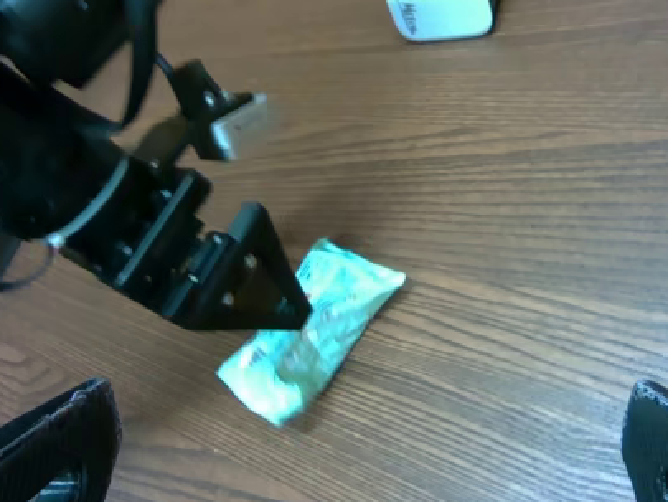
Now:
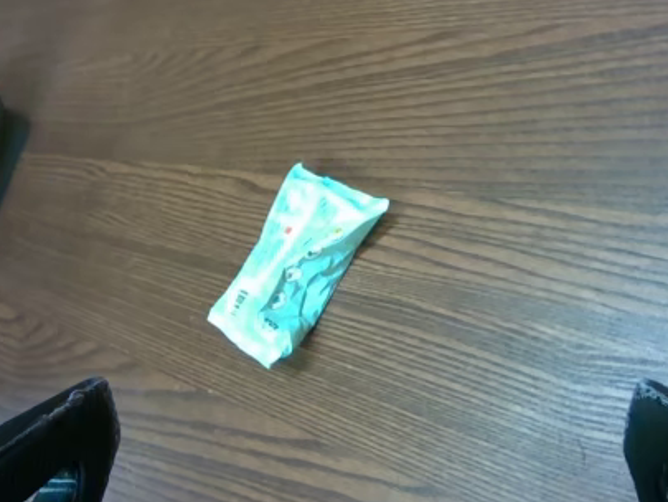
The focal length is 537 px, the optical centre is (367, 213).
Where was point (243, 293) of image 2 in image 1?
[258, 350]
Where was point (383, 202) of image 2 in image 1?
[400, 276]
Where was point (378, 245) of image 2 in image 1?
[391, 319]
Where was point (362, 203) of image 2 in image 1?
[380, 276]
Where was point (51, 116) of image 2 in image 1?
hidden
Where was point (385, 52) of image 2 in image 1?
[407, 141]
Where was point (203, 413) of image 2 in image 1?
[206, 472]
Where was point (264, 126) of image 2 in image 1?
[289, 198]
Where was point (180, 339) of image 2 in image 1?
[189, 395]
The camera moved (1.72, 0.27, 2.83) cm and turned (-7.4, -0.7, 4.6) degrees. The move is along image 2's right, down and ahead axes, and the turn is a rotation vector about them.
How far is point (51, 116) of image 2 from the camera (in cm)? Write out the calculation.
Match in image 1: hidden, so can't triangulate
Depth by eye ≈ 61.1 cm
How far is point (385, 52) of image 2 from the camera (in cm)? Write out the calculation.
Match in image 1: (407, 141)
Lens distortion: small
Without the rotation = (407, 141) rotated by (7.4, 0.7, -4.6) degrees = (406, 65)
Parallax in x = 406 - 385 = 21 px
Pixels from centre = 406 - 367 = 39 px
Depth = (focal length * move right - pixels from centre * move ahead) / parallax = (537 * 1.72 - 39 * 2.83) / 21 = (923.64 - 110.37) / 21 = 813.27 / 21 = 38.7 cm
